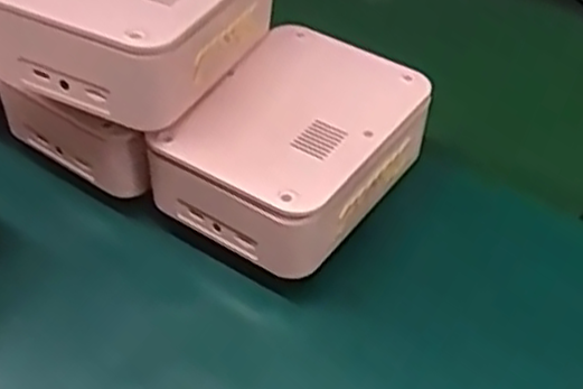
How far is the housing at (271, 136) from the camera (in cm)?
41.3
